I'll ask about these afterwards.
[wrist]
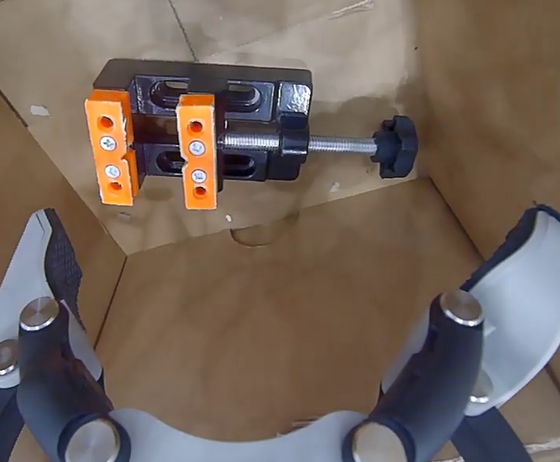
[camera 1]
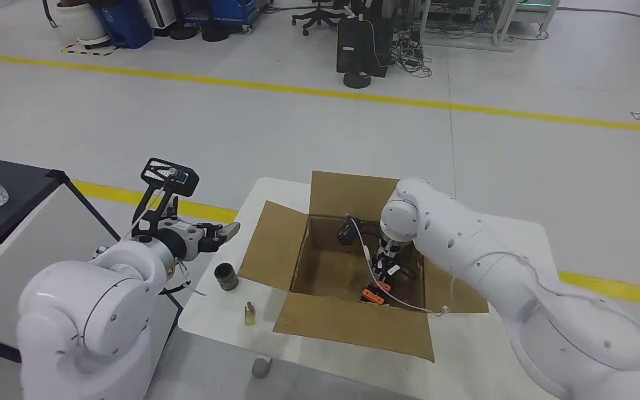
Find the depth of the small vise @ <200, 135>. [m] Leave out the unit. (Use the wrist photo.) 0.166
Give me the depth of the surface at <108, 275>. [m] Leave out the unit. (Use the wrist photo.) 0.257
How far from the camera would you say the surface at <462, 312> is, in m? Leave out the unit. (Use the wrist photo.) 0.086
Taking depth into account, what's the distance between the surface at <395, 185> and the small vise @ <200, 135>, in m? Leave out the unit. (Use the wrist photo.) 0.136
